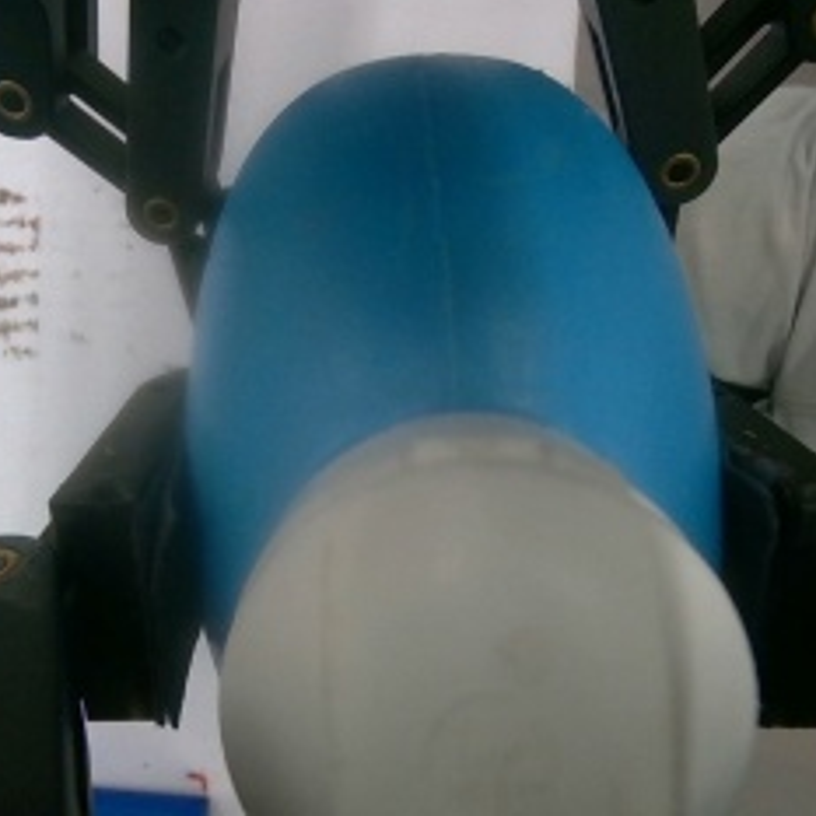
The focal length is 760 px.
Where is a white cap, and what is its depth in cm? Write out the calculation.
Pixel: (492, 653)
Opposite edges: (239, 616), (733, 616)
Apparent size = 733 - 239 = 494 px
True size ~ 3.6 cm
Distance from the camera = focal length * true size / apparent size = 760 * 3.6 / 494 = 5.5 cm
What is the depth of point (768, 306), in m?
0.46
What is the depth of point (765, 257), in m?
0.44
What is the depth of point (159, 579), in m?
0.07
